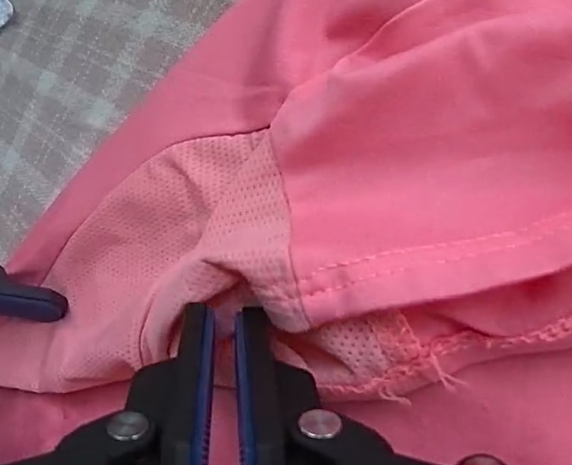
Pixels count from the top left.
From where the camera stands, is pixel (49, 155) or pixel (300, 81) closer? Pixel (300, 81) is in front.
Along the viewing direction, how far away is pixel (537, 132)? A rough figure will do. Approximately 94 millimetres.
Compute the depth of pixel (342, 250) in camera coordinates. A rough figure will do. About 105 millimetres from the camera.
